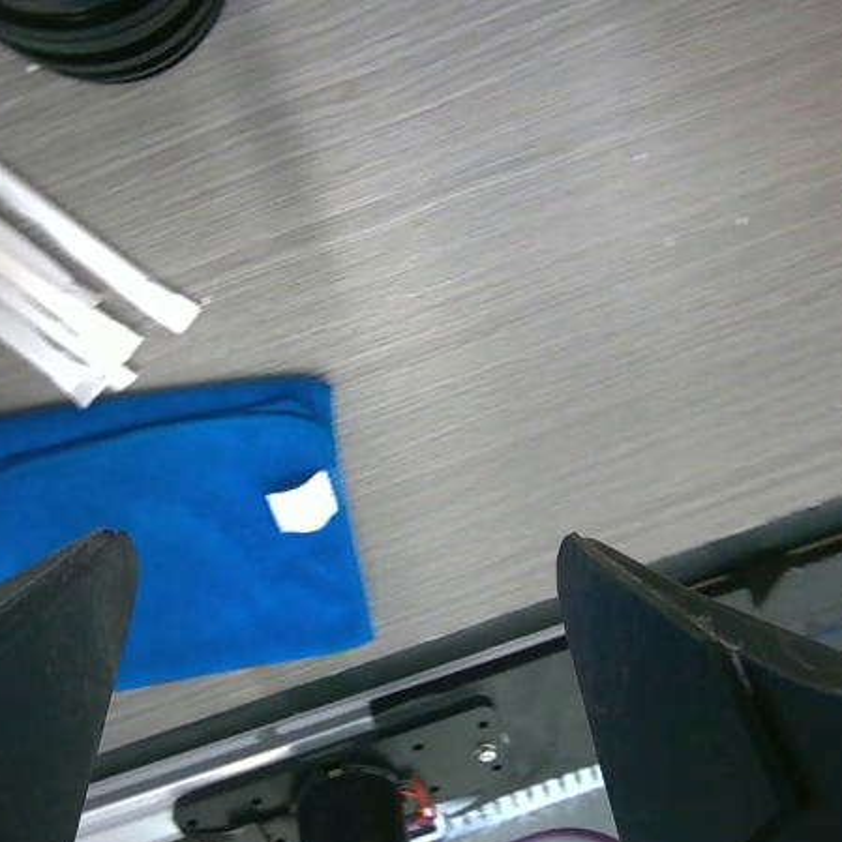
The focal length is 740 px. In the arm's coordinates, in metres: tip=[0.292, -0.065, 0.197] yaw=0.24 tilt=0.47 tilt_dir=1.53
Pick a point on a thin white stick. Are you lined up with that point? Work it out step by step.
Thin white stick: at (175, 310)
Going straight down, the gripper lands at: (288, 318)
Error right in the picture ≈ -0.047 m
Error up in the picture ≈ 0.006 m
Picture right, in the arm's axes = (cos(yaw), sin(yaw)) = (cos(0.24), sin(0.24)) = (0.971, 0.238)
Picture up, in the arm's axes = (-sin(yaw), cos(yaw)) = (-0.238, 0.971)
Move = error right * picture right + error up * picture up = -0.047 * (0.971, 0.238) + 0.006 * (-0.238, 0.971) = (-0.047, -0.005) m
Target = tip + move = (0.292, -0.065) + (-0.047, -0.005) = (0.245, -0.070) m
Length of the move = sqrt((-0.047)^2 + (-0.005)^2) = 0.047 m
Lined up (within 0.02 m)? 0.047 >= 0.02, so no
